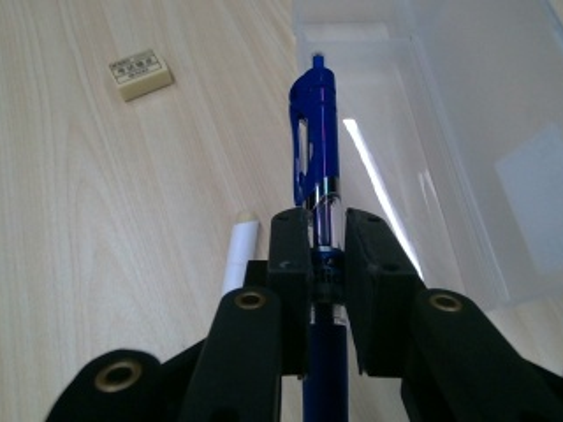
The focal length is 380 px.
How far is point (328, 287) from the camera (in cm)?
8.8
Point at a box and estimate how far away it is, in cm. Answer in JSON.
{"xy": [477, 116], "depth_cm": 19.5}
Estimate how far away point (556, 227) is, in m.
0.149
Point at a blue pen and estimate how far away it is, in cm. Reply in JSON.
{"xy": [314, 88], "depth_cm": 11.2}
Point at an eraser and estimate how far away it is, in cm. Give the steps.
Position in the image: (139, 72)
Edges: (117, 83), (164, 64)
Size in the image = √((164 - 117)² + (83 - 64)²) = 51 px
True size ≈ 3.0 cm
Depth = focal length × true size / size in the image = 380 × 3.0 / 51 = 22.4 cm
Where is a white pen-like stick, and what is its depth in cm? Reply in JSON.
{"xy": [243, 236], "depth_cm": 18.8}
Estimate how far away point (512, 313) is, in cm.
18.8
